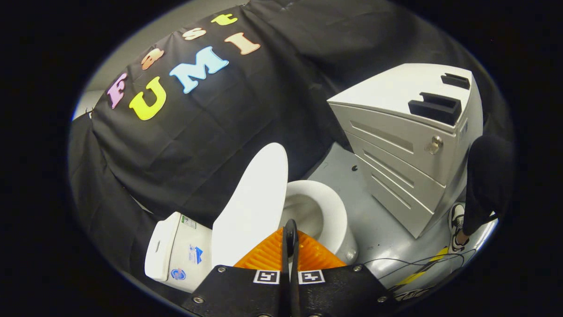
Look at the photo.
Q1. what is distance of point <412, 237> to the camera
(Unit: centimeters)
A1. 33.2 cm

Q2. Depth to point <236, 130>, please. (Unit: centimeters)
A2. 92.8 cm

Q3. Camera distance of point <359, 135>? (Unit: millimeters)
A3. 371 mm

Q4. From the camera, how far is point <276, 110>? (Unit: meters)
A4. 0.981 m

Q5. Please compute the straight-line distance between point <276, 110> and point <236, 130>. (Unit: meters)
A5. 0.306 m

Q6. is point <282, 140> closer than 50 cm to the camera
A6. No

